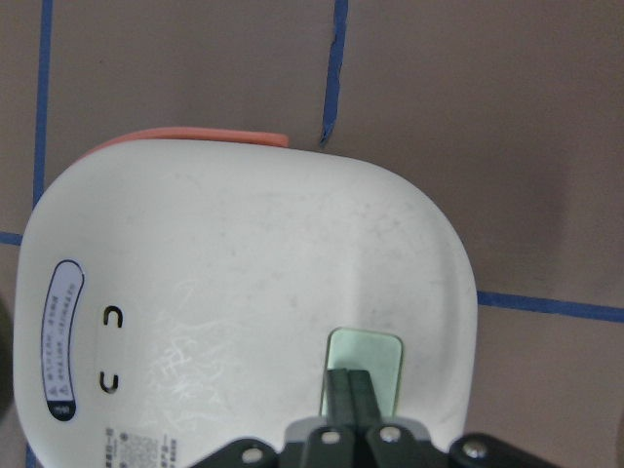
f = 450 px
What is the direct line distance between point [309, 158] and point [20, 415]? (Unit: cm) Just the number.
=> 16.0
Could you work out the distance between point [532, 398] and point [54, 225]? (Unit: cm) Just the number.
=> 32.2
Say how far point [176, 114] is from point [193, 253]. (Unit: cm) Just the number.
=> 22.7
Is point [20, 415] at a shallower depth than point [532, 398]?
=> Yes
